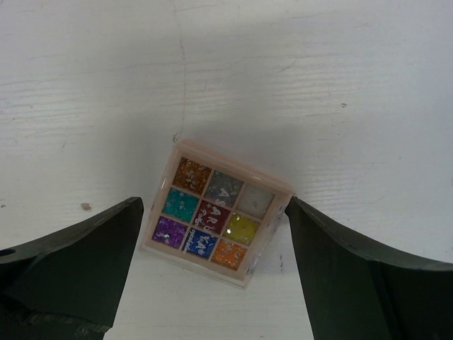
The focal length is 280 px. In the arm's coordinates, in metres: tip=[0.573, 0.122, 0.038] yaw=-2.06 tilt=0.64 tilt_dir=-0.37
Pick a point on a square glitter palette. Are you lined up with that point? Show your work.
Square glitter palette: at (217, 209)
Where the gripper would land, going straight down: (217, 199)
Offset right in the image ≈ 0.000 m
Offset up in the image ≈ -0.007 m
Image right, in the arm's axes = (cos(yaw), sin(yaw)) = (cos(-2.06), sin(-2.06)) = (-0.470, -0.883)
Image up, in the arm's axes = (-sin(yaw), cos(yaw)) = (0.883, -0.470)
Move = offset right * image right + offset up * image up = 0.000 * (-0.470, -0.883) + (-0.007) * (0.883, -0.470) = (-0.006, 0.003) m
Target = tip + move = (0.573, 0.122) + (-0.006, 0.003) = (0.567, 0.125) m
Length of the move = sqrt((-0.006)^2 + 0.003^2) = 0.007 m
Lined up (within 0.02 m)? 0.007 < 0.02, so yes
